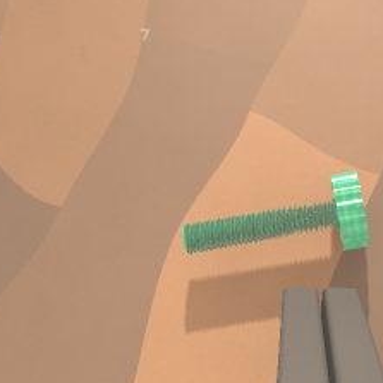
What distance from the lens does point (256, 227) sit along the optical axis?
0.117 m

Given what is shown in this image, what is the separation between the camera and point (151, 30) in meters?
0.151

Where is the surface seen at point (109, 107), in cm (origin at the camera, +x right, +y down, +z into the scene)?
(-1.8, -1.9, 14.6)

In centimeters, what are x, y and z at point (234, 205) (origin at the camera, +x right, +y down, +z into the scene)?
(0.9, 0.3, 12.9)

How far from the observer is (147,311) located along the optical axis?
12.6cm

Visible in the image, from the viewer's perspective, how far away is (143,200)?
135 millimetres

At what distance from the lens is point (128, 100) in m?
0.145

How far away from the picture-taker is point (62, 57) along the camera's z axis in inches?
6.09

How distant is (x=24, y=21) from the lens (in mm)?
162

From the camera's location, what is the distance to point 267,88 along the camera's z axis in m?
0.138

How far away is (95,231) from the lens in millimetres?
135
